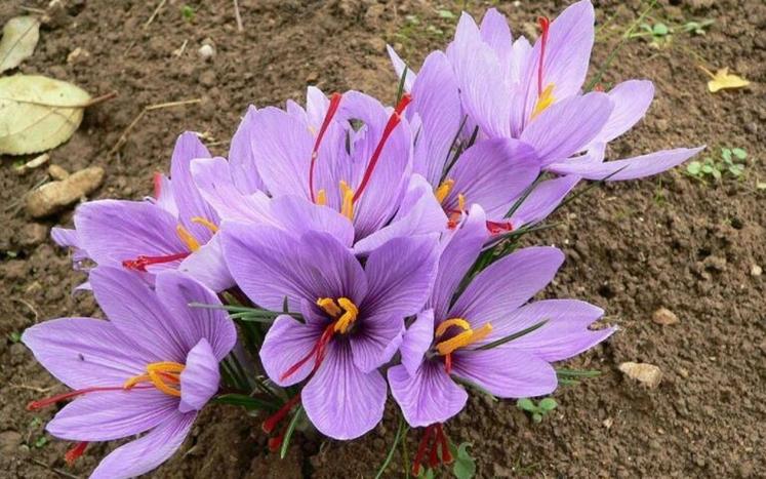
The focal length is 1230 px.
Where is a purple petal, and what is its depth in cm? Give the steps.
Location: (626, 165)
Opposite edges: (548, 169), (703, 149)
Apparent size = √((703 - 548)² + (169 - 149)²) = 156 px
Actual size ≈ 3.6 cm
Depth = focal length × actual size / apparent size = 1230 × 3.6 / 156 = 28.4 cm
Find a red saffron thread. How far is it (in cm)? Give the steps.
Location: (319, 138)
Opposite edges: (311, 201), (335, 93)
Apparent size = √((335 - 311)² + (201 - 93)²) = 111 px
Actual size ≈ 2.3 cm
Depth = focal length × actual size / apparent size = 1230 × 2.3 / 111 = 25.5 cm
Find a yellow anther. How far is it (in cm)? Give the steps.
Location: (160, 376)
Opposite edges: (122, 385), (179, 375)
Apparent size = √((179 - 122)² + (385 - 375)²) = 58 px
Actual size ≈ 1.3 cm
Depth = focal length × actual size / apparent size = 1230 × 1.3 / 58 = 27.6 cm
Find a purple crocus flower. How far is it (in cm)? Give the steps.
Location: (325, 171)
Opposite edges: (196, 161), (432, 194)
Apparent size = √((432 - 196)² + (194 - 161)²) = 238 px
Actual size ≈ 5.2 cm
Depth = focal length × actual size / apparent size = 1230 × 5.2 / 238 = 26.9 cm
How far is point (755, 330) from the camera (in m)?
0.376
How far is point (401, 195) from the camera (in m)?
0.264
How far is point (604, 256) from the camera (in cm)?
39.1
